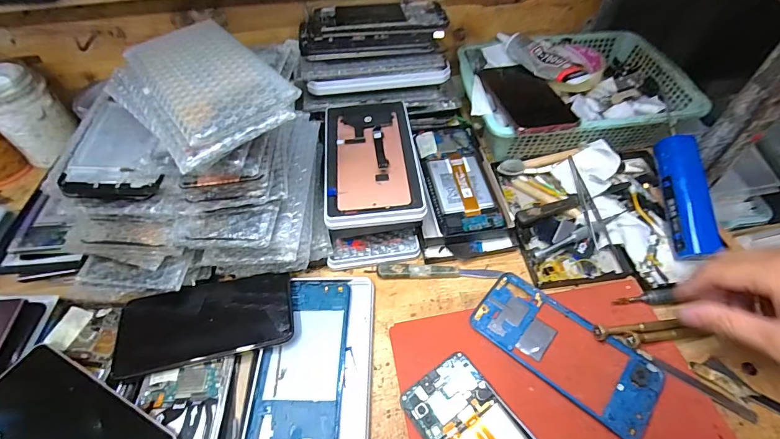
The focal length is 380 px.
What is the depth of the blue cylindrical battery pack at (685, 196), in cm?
40.7
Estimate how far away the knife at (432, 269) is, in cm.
40.4
